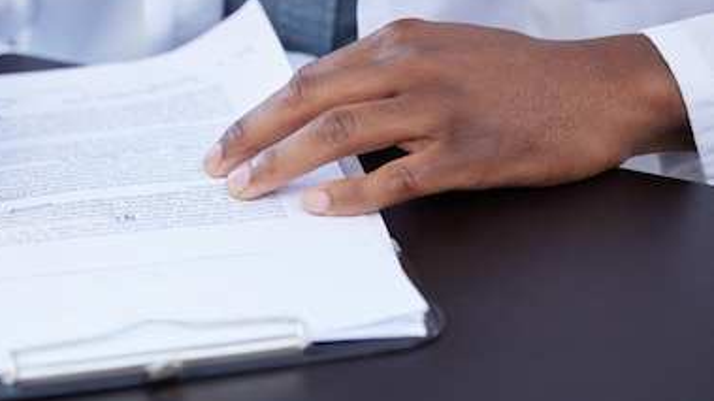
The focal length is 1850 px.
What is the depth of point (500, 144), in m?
0.767
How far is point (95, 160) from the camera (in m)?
0.781
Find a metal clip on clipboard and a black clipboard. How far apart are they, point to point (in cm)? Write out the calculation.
Metal clip on clipboard: at (157, 351), depth ≈ 66.8 cm
Black clipboard: at (74, 379), depth ≈ 66.3 cm
Gap across the image ≈ 3.1 cm
Depth gap = 66.8 - 66.3 = 0.5 cm
Total distance = √(gap across the image² + depth gap²) = √(3.1² + 0.5²) = 3.1 cm
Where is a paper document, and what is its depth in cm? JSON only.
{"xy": [106, 226], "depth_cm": 73.3}
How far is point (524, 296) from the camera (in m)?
0.710
